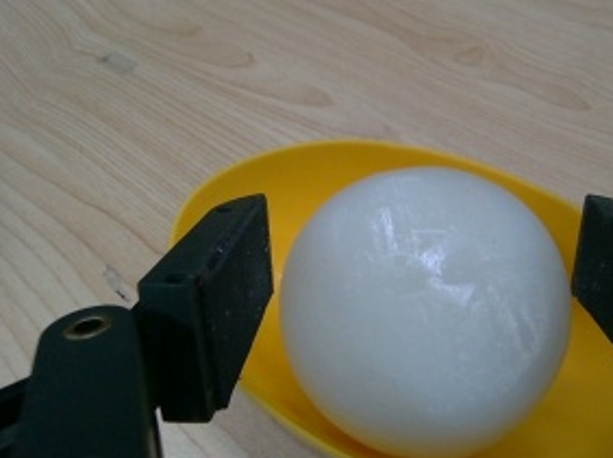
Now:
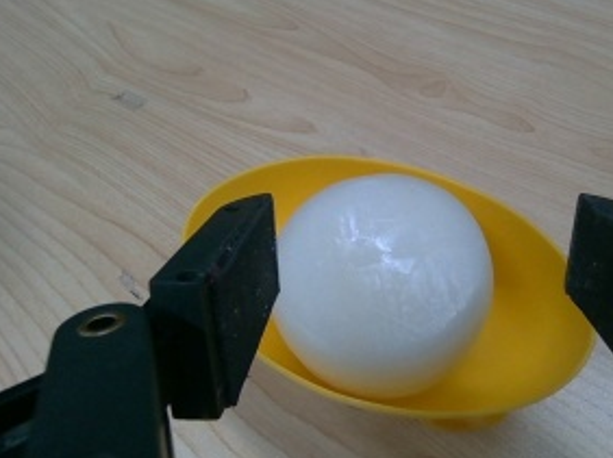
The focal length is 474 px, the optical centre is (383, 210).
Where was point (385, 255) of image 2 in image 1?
[434, 279]
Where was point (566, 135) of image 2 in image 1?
out of view
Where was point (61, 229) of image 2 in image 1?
[38, 213]
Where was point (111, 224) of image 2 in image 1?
[95, 209]
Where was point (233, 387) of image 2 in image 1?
on the gripper
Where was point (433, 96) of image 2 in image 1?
[469, 65]
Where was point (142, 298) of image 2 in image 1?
[130, 300]
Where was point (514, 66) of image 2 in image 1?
[563, 30]
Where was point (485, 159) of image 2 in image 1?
[532, 142]
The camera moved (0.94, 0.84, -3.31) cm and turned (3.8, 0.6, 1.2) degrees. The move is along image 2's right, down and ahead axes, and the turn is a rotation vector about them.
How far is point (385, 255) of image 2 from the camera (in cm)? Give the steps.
Match in image 1: (434, 279)
Lens distortion: small
With the camera's turn undone = (434, 279) rotated by (-3.8, -0.6, -1.2) degrees = (431, 310)
Disparity in y = 310 - 255 = 55 px
Pixels from centre = 310 - 210 = 100 px
Depth = (focal length × move down - pixels from centre × move ahead) / disparity = (474 × 0.84 - 100 × (-3.31)) / 55 = (398.16 - (-331)) / 55 = 729.16 / 55 = 13.3 cm
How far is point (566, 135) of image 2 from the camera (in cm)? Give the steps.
Match in image 1: out of view, so can't triangulate
Depth by eye ≈ 23.4 cm
